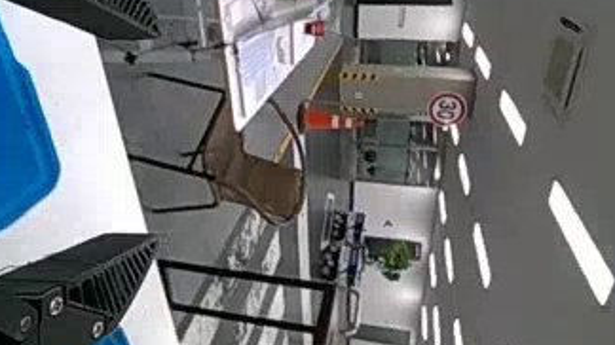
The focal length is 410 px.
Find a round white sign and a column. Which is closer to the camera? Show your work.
Round white sign: at (447, 108), depth ≈ 489.5 cm
Column: at (409, 88), depth ≈ 815.2 cm
Compare the depths: 489.5 < 815.2
Answer: round white sign
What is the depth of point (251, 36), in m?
1.150
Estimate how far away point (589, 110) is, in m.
3.335
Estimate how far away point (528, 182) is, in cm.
459.4
